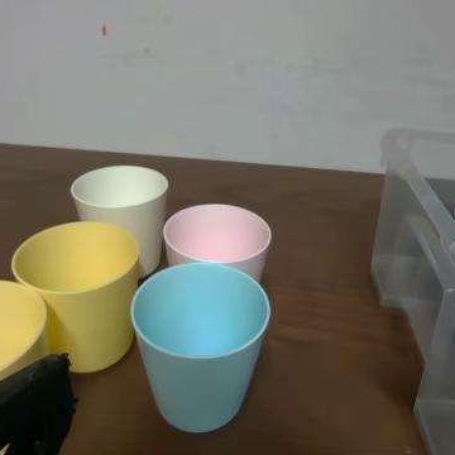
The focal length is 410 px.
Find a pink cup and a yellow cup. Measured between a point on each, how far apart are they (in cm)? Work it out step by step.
Pink cup: at (214, 233), depth ≈ 33.5 cm
Yellow cup: at (73, 263), depth ≈ 29.6 cm
Gap in the image plane ≈ 10.0 cm
Depth gap = 33.5 − 29.6 = 3.9 cm
Total distance = √(gap in the image plane² + depth gap²) = √(10.0² + 3.9²) = 10.7 cm
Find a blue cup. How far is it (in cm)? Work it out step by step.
Position in the image: (200, 305)
Edges: (167, 421), (214, 264)
Apparent size = √((214 − 167)² + (421 − 264)²) = 164 px
True size ≈ 10.0 cm
Depth = focal length × true size / apparent size = 410 × 10.0 / 164 = 25.0 cm
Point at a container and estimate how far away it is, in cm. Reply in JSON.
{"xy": [453, 285], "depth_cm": 22.5}
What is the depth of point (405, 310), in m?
0.359
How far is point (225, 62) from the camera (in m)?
0.541
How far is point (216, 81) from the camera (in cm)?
55.4
